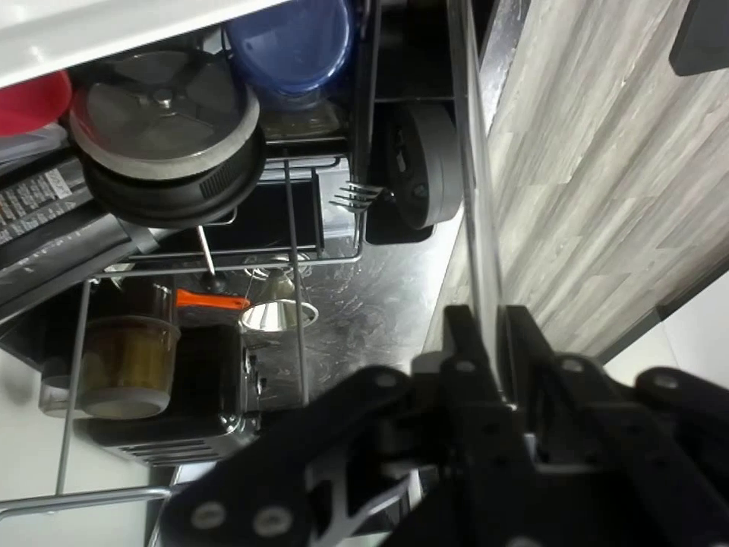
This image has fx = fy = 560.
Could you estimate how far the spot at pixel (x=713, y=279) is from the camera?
136.9 in

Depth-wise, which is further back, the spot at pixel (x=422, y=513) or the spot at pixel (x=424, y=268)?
the spot at pixel (x=424, y=268)

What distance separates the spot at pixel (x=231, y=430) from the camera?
40.0 in

